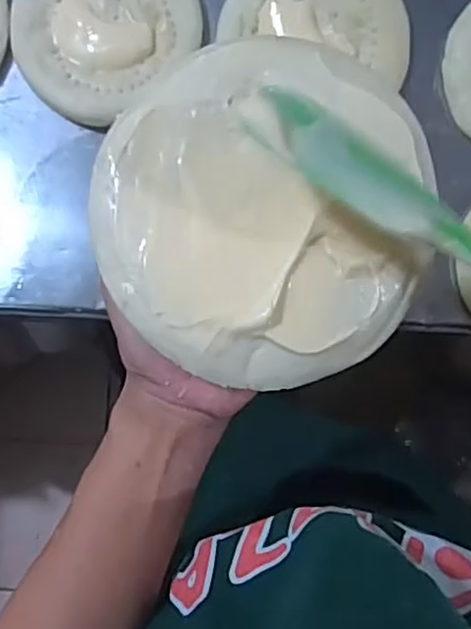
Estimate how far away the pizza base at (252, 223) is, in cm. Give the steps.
Edge pixels: (255, 38), (255, 393)
Actual size ≈ 15.1 cm
Apparent size = 393 − 38 = 355 px
Focal length ≈ 640 px
Depth = focal length × actual size / apparent size = 640 × 15.1 / 355 = 27.2 cm
